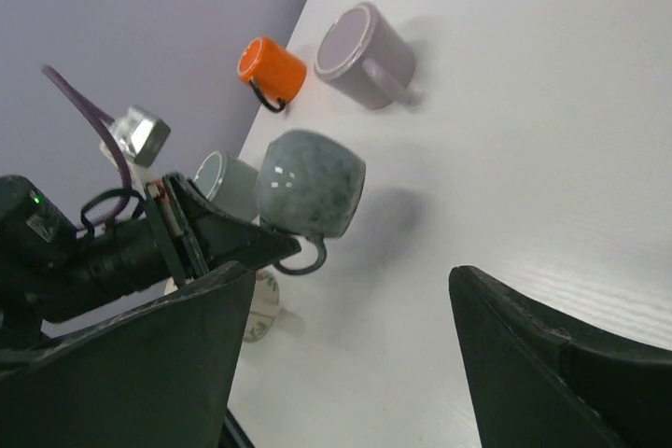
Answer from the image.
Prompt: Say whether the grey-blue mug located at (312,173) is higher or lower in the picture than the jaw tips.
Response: higher

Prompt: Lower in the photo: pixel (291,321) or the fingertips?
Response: pixel (291,321)

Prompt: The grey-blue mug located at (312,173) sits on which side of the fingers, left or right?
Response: left

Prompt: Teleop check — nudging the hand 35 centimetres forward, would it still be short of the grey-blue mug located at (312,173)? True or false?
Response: false

